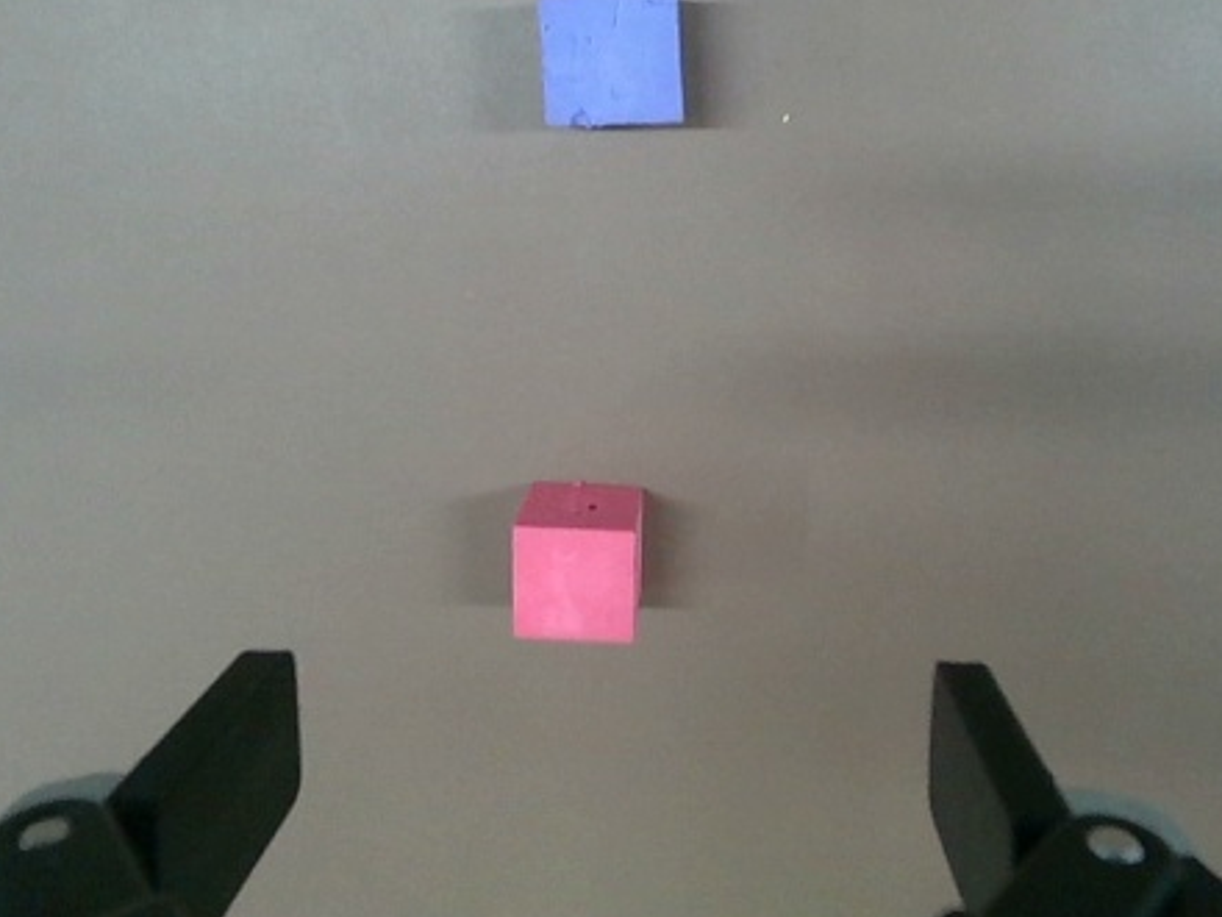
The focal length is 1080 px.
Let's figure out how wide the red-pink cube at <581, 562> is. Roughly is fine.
About 63 millimetres
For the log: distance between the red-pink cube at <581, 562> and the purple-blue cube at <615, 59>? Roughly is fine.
About 238 millimetres
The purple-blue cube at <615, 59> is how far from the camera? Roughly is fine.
About 476 millimetres
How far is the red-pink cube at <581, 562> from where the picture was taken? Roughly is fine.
About 522 millimetres
